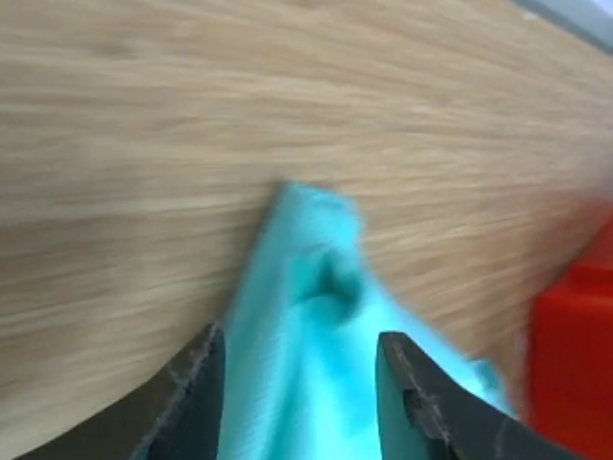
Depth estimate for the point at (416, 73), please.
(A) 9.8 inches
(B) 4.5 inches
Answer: A
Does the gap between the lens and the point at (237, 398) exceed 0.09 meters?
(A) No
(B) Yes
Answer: B
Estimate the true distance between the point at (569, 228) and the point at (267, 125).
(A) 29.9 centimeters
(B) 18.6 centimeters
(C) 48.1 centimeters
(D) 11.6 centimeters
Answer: A
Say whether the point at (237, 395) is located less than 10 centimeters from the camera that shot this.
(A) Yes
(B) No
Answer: B
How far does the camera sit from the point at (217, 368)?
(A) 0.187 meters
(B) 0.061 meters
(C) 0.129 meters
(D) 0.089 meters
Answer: C
